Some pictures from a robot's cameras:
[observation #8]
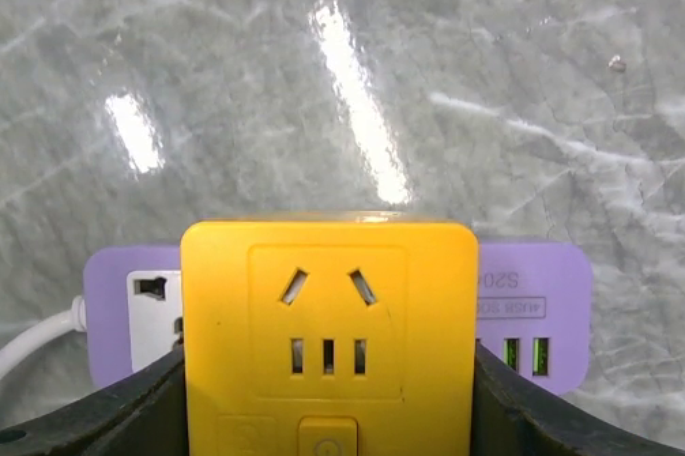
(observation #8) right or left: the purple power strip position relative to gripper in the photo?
right
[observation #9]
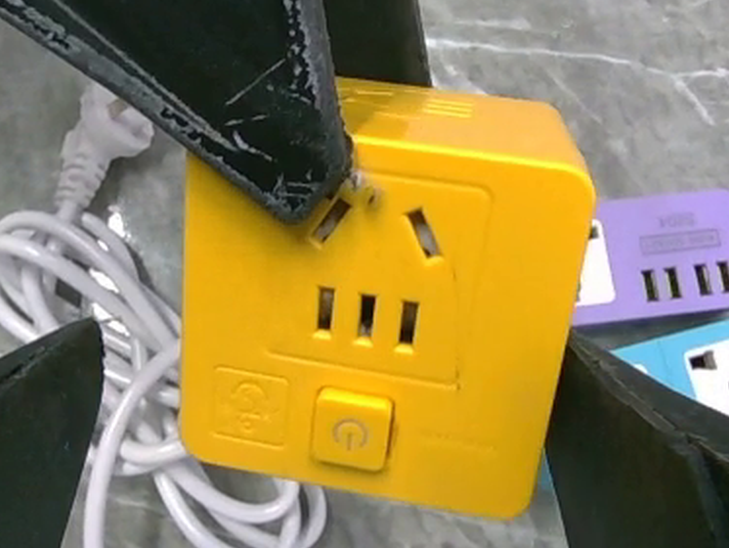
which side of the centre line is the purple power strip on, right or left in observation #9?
right
